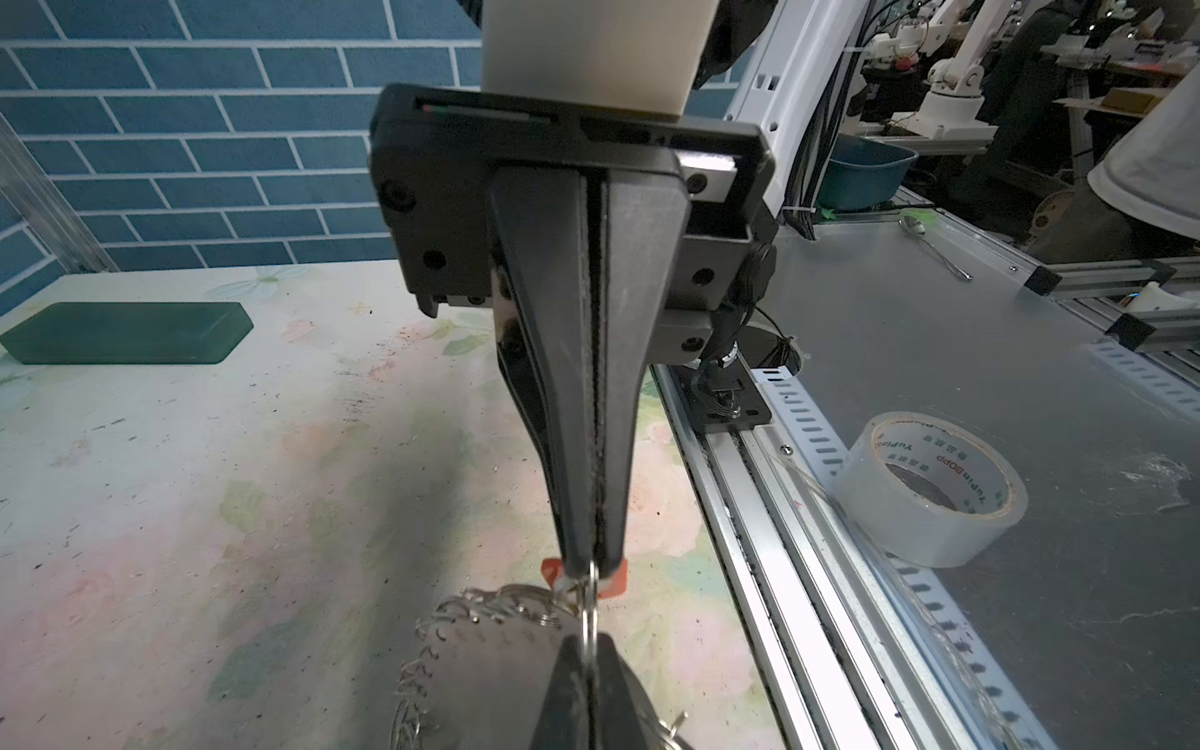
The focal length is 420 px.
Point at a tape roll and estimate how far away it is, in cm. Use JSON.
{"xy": [939, 524], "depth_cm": 25.8}
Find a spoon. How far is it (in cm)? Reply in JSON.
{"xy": [910, 222], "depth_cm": 65.3}
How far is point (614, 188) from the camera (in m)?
0.088
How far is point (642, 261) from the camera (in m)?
0.089
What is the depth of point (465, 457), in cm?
34.1
